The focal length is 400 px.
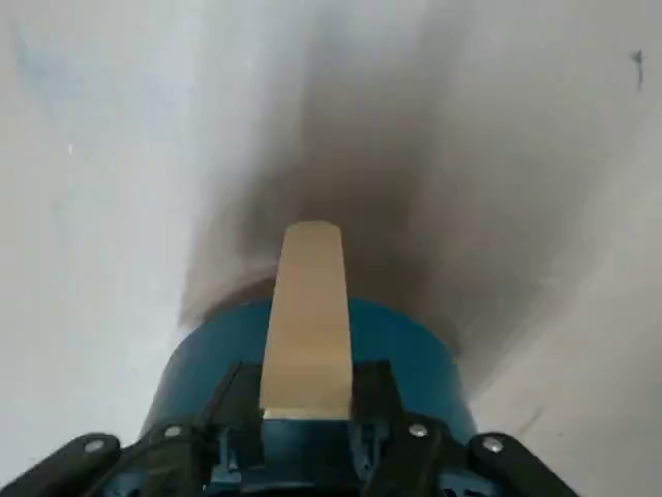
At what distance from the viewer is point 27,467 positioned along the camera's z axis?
1.251 ft

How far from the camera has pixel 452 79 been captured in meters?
0.208

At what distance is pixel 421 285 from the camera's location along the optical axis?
0.281 meters

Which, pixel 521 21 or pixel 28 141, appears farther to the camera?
pixel 28 141

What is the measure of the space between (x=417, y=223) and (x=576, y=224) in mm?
105

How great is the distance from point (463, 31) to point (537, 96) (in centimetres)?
5.5

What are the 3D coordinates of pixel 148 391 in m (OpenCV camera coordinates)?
(-0.154, 0.116, 0.331)

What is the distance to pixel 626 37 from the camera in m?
0.200

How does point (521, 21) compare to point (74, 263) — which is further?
point (74, 263)

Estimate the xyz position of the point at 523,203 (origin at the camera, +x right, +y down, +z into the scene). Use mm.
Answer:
(118, -31, 249)

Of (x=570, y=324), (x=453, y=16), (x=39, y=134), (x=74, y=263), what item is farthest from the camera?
(x=570, y=324)

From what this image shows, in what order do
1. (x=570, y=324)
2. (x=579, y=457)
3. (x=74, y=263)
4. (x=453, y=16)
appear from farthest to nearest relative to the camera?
1. (x=579, y=457)
2. (x=570, y=324)
3. (x=74, y=263)
4. (x=453, y=16)

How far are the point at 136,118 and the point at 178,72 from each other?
0.116ft

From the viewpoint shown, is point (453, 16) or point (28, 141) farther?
point (28, 141)

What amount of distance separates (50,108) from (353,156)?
0.164 meters

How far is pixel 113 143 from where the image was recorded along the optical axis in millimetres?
220

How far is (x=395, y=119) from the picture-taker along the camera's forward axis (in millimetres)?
219

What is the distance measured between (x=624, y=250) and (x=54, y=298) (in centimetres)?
39.4

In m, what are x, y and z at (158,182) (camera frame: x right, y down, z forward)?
(-0.103, -0.041, 0.234)

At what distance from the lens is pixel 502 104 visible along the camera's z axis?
8.50 inches

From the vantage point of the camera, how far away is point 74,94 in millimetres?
206

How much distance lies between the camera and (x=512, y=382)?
0.341m

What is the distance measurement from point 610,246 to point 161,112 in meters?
0.294
